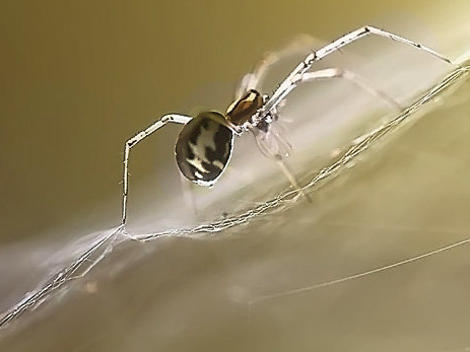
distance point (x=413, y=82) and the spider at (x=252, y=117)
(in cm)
0.5 cm

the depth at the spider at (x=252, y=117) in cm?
3.6 cm

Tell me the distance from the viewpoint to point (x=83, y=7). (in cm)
3.7 cm

